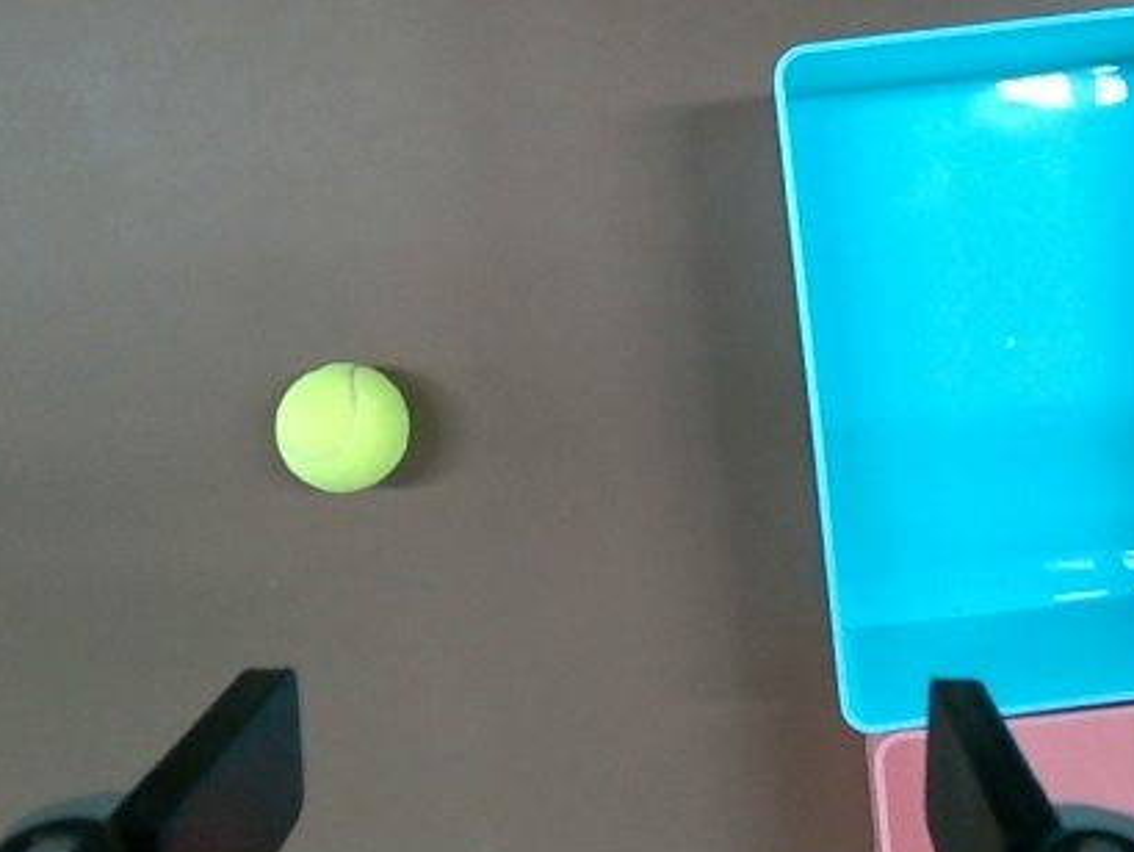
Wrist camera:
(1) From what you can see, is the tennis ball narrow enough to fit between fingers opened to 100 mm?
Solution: yes
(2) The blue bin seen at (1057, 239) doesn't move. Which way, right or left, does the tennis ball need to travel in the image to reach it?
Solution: right
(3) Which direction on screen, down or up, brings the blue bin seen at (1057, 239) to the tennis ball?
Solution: down
